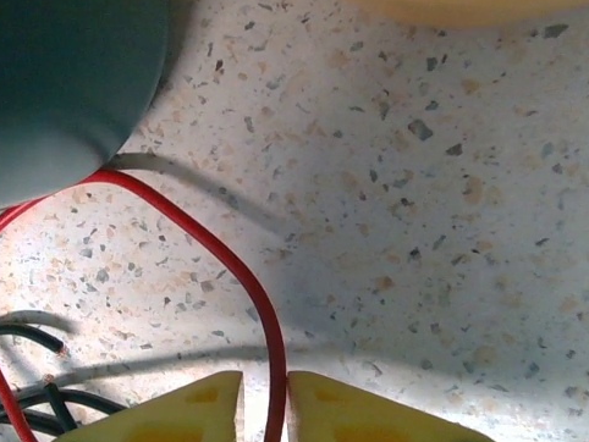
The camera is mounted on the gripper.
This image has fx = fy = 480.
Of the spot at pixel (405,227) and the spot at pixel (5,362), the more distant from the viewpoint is the spot at pixel (5,362).
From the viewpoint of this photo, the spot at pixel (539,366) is 0.098 meters away.
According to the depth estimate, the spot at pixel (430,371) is 0.103 meters from the camera.
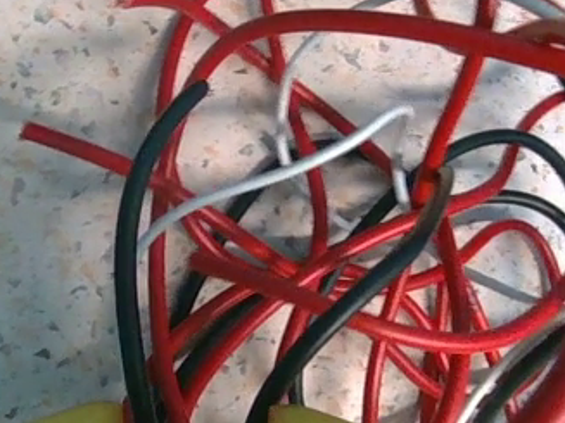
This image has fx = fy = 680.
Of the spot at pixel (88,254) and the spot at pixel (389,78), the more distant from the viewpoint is the spot at pixel (389,78).
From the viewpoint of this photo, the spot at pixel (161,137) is 0.108 meters away.
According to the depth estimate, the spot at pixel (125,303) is 0.106 meters from the camera.
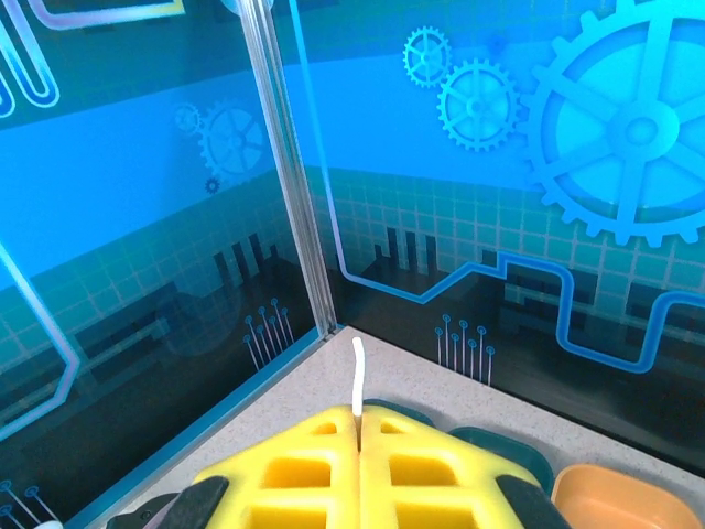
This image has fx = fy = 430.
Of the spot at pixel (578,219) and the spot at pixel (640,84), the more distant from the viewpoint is the spot at pixel (578,219).
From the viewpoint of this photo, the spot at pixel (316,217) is 0.952 meters away.
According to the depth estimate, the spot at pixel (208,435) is 0.833 meters from the camera.
